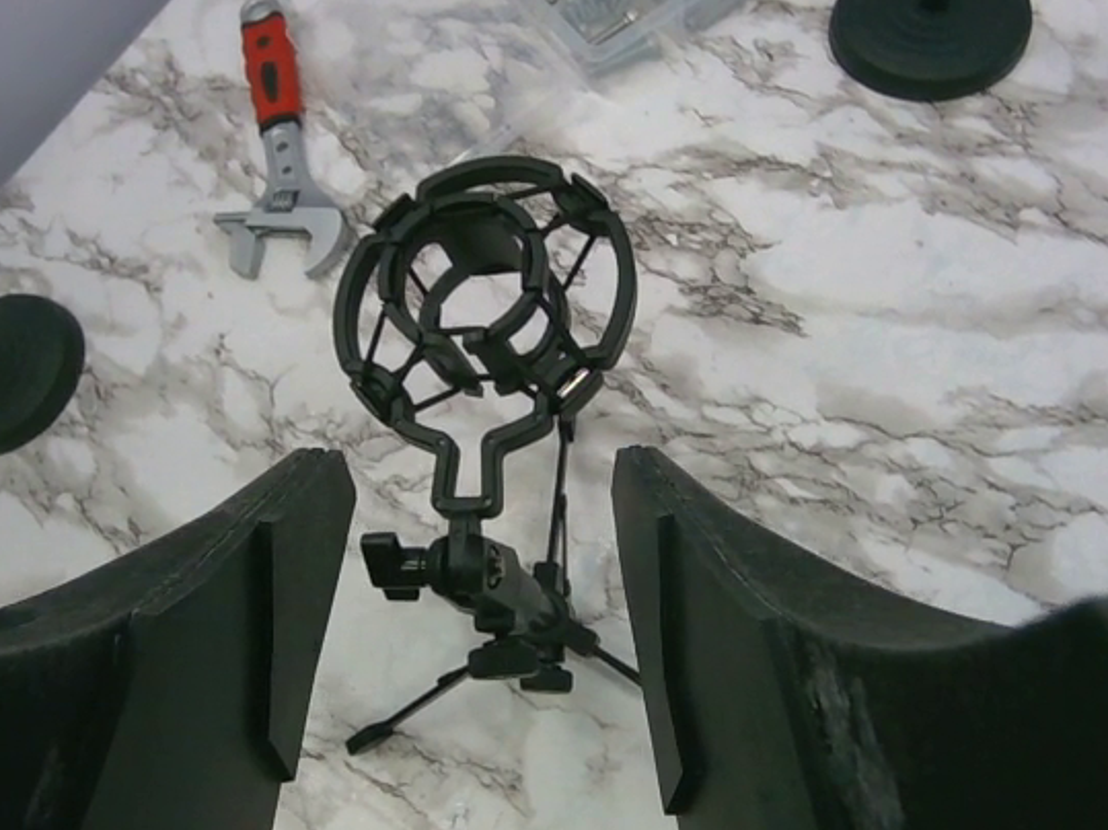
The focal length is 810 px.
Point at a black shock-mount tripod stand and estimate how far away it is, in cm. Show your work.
Location: (469, 212)
Edge pixels: (480, 161), (496, 679)
Apparent size = √((496 − 480)² + (679 − 161)²) = 518 px
Physical size ≈ 16.5 cm
Distance from the camera = focal length × physical size / apparent size = 810 × 16.5 / 518 = 25.8 cm
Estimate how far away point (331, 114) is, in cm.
55.3
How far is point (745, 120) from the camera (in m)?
0.484
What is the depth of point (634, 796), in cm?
35.3
